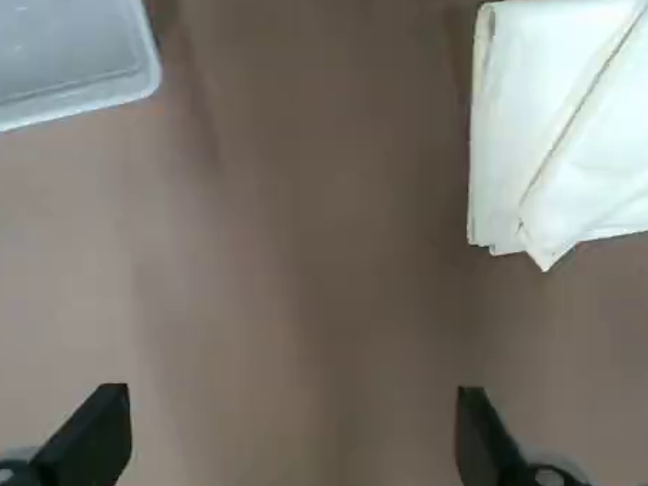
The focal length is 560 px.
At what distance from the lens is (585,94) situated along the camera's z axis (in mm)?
516

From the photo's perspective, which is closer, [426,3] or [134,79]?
[134,79]

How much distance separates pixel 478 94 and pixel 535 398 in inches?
14.27

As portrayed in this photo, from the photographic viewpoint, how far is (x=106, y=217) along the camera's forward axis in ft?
1.496

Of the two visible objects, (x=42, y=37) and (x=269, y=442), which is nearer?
(x=42, y=37)

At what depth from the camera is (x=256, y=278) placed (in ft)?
1.663

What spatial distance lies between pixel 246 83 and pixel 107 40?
4.31 inches

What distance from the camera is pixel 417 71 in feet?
1.576

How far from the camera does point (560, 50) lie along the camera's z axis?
1.614 feet

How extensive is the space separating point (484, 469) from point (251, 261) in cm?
40.1

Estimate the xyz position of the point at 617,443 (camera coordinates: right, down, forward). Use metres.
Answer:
(0.370, 0.254, 0.705)

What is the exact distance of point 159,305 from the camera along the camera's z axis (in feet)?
1.616

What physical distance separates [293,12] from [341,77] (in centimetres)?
6.7

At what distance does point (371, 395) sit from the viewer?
58.2 cm

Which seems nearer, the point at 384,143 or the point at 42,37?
the point at 42,37

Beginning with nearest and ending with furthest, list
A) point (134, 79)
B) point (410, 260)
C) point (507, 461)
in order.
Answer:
1. point (507, 461)
2. point (134, 79)
3. point (410, 260)

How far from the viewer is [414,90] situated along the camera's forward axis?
1.591ft

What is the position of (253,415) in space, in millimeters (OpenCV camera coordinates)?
(-70, 170, 555)

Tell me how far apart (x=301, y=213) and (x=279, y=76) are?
12.1 centimetres

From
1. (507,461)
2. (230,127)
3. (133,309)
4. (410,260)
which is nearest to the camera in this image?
(507,461)

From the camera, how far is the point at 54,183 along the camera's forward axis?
0.437 metres

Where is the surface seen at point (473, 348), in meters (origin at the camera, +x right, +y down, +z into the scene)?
(0.159, 0.112, 0.596)

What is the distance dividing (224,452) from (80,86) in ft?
1.210
